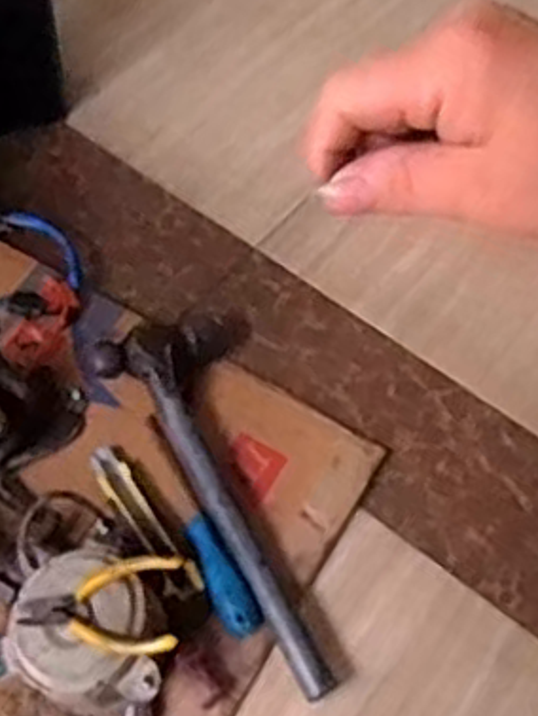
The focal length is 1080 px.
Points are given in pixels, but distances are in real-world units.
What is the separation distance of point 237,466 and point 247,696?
0.19 m

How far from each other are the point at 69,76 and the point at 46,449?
1.494 feet

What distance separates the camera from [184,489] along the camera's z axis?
877mm

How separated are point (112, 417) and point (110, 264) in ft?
0.58

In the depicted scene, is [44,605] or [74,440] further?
[74,440]

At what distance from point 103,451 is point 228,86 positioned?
47.7 centimetres

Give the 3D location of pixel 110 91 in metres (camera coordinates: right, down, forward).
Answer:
(-0.171, -0.288, 1.148)

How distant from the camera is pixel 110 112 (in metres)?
1.13

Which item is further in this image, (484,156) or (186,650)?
(186,650)

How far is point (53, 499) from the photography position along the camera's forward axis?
844mm

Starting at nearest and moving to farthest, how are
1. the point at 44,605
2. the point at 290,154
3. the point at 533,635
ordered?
the point at 44,605 < the point at 533,635 < the point at 290,154

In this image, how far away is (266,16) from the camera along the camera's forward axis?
122.6 cm

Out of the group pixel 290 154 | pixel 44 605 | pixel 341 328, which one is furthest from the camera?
pixel 290 154

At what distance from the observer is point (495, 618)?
84.2cm

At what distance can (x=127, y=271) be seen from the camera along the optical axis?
1.01 metres

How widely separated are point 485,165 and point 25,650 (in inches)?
20.93

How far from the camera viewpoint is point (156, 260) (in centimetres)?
102.5

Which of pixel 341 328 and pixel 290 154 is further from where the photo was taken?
pixel 290 154

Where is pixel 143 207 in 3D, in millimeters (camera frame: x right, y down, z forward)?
(-125, -150, 1060)

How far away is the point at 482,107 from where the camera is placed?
1.100ft

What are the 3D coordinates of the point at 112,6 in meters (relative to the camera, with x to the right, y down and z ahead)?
(-0.181, -0.407, 1.227)

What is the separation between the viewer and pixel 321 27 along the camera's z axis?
1206mm

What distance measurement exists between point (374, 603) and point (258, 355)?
0.815 feet
